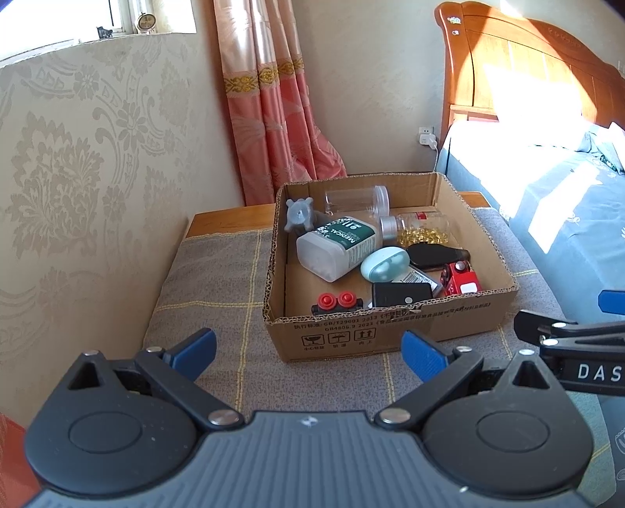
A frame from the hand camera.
front-most of the open brown cardboard box seen at (x=391, y=324), the silver cap ... The open brown cardboard box
width of the mint-green oval case seen at (x=385, y=264) ... 1.6 in
farther from lens, the flat black rectangular box seen at (x=402, y=294) or the cloth-covered table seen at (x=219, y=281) ... The cloth-covered table
range to the grey star-shaped knob ... 13.8 in
deeper object, the black teardrop-shaped case seen at (x=434, y=256) vs the red toy car ... The black teardrop-shaped case
